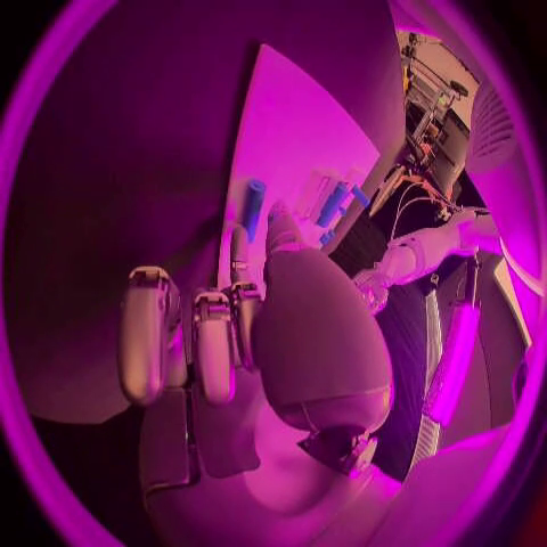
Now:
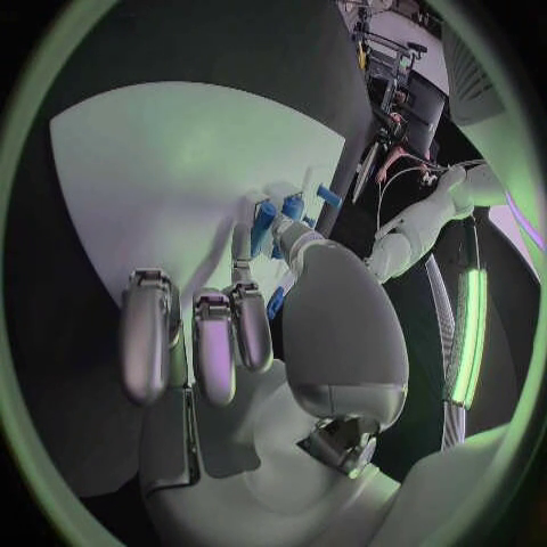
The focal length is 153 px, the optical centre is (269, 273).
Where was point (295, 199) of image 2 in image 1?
[344, 186]
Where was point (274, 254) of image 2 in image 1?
[318, 222]
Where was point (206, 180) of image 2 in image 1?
[305, 147]
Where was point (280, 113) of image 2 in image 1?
[350, 124]
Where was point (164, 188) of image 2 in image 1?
[288, 138]
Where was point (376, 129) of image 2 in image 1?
[405, 153]
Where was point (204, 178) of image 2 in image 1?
[305, 145]
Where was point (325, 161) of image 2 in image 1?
[362, 167]
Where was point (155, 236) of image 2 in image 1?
[270, 165]
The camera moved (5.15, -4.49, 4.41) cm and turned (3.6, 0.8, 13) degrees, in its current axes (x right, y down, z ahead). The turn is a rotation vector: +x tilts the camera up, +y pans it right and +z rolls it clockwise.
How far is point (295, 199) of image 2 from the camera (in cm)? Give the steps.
In image 1: (344, 186)
Lens distortion: too large to triangulate
Estimated depth ≈ 14.8 cm
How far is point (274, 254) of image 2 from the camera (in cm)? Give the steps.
In image 1: (318, 222)
Lens distortion: too large to triangulate
Estimated depth ≈ 17.9 cm
